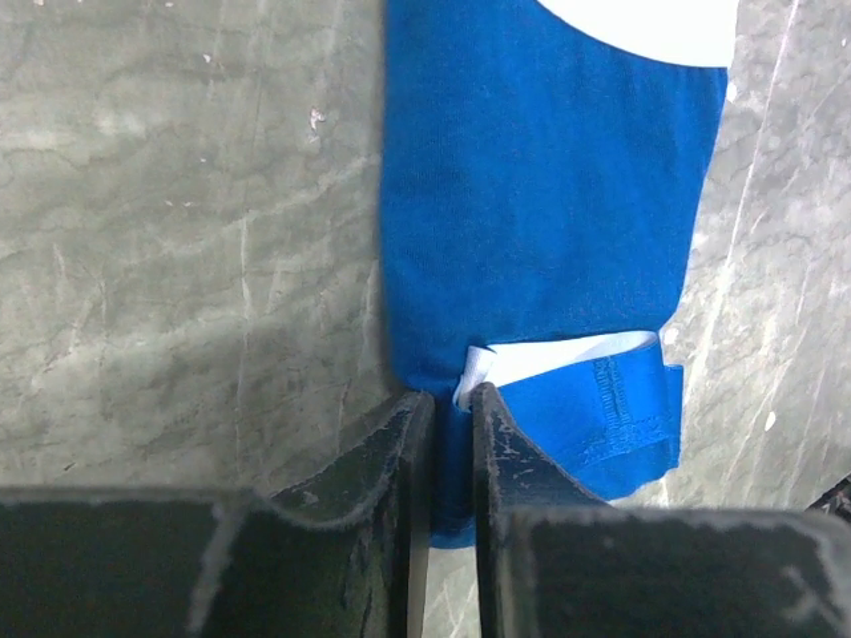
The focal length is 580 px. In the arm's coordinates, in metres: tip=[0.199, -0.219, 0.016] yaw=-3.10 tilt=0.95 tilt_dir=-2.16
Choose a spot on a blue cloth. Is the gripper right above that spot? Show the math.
Blue cloth: pixel (548, 145)
Going straight down, the gripper lands at: (437, 383)
Error right in the image: about 0.019 m
Error up in the image: about 0.061 m
Image right, in the arm's axes = (cos(yaw), sin(yaw)) = (cos(-3.10), sin(-3.10)) = (-0.999, -0.042)
Image up, in the arm's axes = (-sin(yaw), cos(yaw)) = (0.042, -0.999)
Move = error right * image right + error up * image up = 0.019 * (-0.999, -0.042) + 0.061 * (0.042, -0.999) = (-0.016, -0.062) m
Target = tip + move = (0.199, -0.219) + (-0.016, -0.062) = (0.183, -0.281) m
Distance to move = sqrt((-0.016)^2 + (-0.062)^2) = 0.064 m
Lined up (within 0.02 m)? 0.064 >= 0.02, so no
